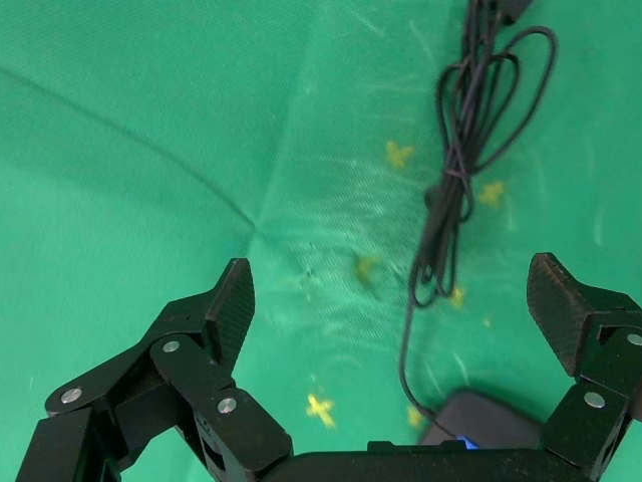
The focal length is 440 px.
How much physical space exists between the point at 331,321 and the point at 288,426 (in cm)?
6.6

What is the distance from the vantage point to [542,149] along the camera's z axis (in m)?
0.22

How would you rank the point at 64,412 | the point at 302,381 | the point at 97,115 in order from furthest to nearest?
the point at 302,381, the point at 97,115, the point at 64,412

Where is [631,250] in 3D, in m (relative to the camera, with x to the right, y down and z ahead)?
(0.183, 0.006, 0.241)

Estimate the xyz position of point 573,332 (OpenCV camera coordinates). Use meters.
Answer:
(0.068, 0.025, 0.112)

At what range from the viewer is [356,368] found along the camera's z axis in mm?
242

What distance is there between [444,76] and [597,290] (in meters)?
0.14

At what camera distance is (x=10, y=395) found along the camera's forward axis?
0.23 m

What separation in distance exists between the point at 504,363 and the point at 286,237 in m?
0.15

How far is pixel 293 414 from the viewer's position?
0.804 feet

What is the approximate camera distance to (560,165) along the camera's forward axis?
226 millimetres

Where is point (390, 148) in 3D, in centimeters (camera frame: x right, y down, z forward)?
(3.5, -4.6, 21.6)

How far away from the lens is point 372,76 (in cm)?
20.8

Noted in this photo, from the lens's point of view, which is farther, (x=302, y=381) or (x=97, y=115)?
(x=302, y=381)

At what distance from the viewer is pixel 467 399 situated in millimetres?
249

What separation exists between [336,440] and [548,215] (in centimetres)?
17.6

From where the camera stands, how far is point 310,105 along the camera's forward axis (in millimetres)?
209

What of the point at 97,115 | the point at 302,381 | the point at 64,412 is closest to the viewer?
the point at 64,412

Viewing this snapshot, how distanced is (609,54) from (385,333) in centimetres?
18.9

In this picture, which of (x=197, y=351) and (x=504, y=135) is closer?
(x=197, y=351)

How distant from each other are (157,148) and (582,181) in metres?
0.22

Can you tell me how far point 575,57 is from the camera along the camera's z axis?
214 mm
